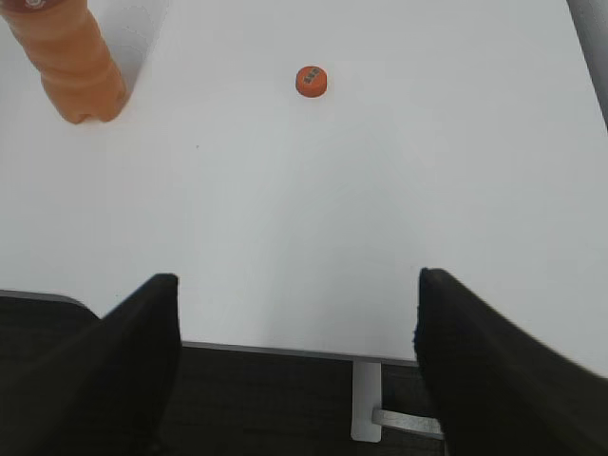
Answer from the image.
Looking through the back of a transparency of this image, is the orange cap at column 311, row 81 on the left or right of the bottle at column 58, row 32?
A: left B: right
A: left
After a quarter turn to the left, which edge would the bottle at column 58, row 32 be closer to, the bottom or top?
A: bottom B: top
A: bottom
